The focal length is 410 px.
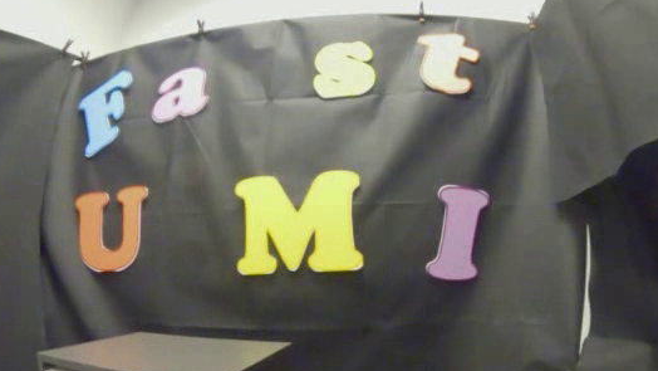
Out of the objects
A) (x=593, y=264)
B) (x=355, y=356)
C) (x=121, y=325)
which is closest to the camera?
(x=593, y=264)

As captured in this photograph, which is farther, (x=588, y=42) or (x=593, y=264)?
(x=593, y=264)

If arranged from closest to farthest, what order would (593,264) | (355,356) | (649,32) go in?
(649,32), (593,264), (355,356)

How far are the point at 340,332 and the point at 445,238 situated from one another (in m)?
0.41

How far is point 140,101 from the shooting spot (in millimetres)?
1370

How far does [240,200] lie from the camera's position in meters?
1.17

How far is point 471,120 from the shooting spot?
3.728 feet

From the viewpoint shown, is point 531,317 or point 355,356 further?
point 355,356

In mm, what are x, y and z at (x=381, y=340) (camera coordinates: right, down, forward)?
(137, 482, 1025)

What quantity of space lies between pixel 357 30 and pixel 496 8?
1.683 feet

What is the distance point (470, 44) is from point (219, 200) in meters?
0.97

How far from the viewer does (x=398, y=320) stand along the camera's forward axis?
102.9 cm

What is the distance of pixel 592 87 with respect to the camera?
2.369 feet

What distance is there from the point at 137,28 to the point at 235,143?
975 mm

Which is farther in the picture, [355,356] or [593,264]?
[355,356]

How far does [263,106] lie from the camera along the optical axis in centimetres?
124.1

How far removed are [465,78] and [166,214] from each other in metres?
1.04

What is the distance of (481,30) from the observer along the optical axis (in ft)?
4.06

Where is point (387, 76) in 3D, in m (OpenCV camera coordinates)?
(0.165, -0.399, 1.218)

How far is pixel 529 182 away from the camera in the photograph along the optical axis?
3.378 ft

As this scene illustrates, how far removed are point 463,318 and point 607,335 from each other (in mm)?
402

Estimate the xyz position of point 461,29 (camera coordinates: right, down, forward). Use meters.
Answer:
(0.414, -0.645, 1.251)

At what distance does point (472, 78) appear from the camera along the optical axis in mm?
1179
